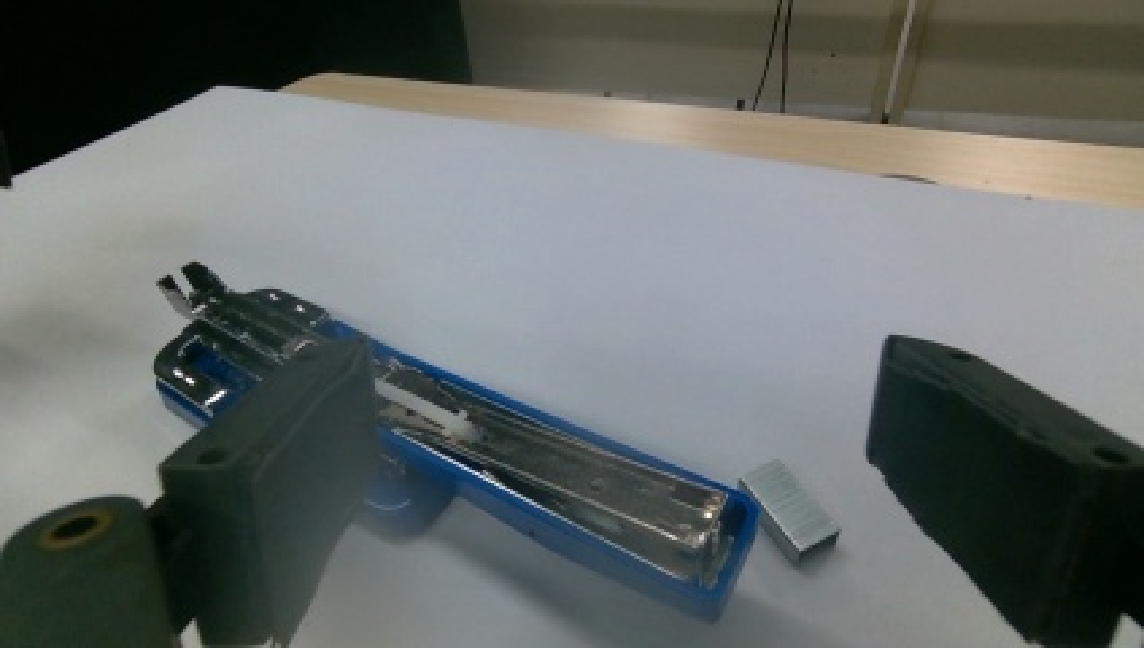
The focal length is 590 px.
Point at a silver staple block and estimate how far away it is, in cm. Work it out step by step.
Position in the image: (805, 530)
Opposite edges: (766, 529), (804, 495)
Span in the image = sqrt((804 - 766)**2 + (529 - 495)**2) = 51 px
Actual span ~ 1.3 cm
Depth = focal length * actual span / span in the image = 590 * 1.3 / 51 = 15.0 cm
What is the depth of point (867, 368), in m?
0.18
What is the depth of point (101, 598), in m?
0.05
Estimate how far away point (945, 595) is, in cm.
13.3
